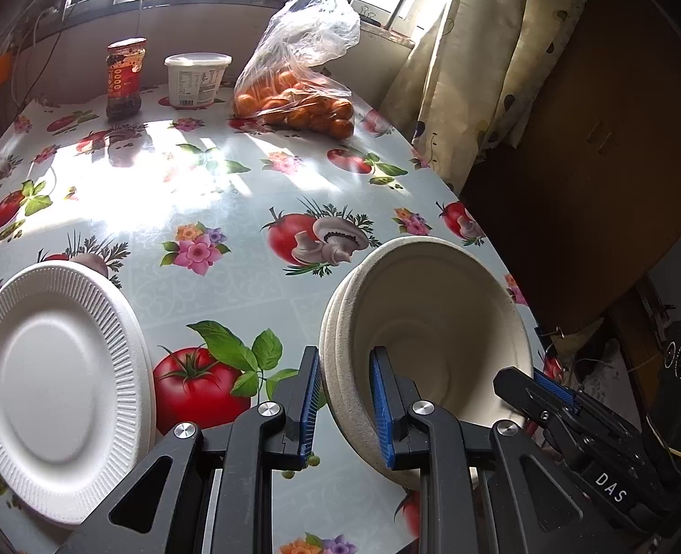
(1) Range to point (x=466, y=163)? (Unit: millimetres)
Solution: 546 mm
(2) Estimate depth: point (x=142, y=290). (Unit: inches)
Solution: 6.7 in
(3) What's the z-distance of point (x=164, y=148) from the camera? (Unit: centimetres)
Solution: 27.4 cm
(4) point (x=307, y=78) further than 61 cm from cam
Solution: nope
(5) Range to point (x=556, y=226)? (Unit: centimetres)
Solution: 72.4 cm
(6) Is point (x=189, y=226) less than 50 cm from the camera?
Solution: yep
